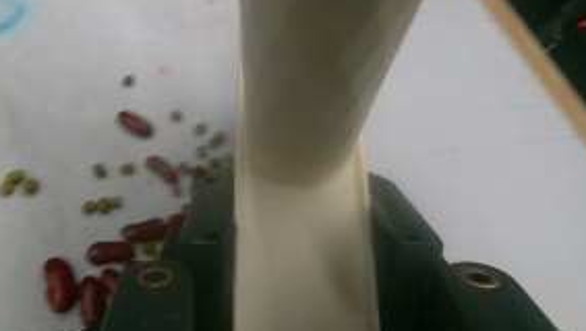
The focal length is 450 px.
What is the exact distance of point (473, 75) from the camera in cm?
33.5

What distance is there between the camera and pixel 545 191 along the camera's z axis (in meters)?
0.297

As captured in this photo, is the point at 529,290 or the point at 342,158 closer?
the point at 342,158

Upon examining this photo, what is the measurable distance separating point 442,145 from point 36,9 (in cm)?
22.0

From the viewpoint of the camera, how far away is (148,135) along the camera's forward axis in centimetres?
17.9

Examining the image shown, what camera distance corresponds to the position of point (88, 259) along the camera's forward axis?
0.141 m

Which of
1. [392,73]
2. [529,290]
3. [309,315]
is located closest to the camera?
[309,315]

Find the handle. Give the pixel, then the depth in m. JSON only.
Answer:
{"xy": [309, 288], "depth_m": 0.082}

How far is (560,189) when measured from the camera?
0.307 metres

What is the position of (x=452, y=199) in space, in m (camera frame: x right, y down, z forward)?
(0.085, 0.019, 0.249)

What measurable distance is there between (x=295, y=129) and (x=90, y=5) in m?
0.164

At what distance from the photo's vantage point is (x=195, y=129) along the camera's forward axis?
19.2cm

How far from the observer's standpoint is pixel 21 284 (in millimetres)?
128

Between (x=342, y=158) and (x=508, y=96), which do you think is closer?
(x=342, y=158)

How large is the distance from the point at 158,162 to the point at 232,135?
3.9 cm

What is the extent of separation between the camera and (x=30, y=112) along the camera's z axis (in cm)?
16.0

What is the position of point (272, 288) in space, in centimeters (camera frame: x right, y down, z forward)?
(-0.4, 2.3, 8.2)
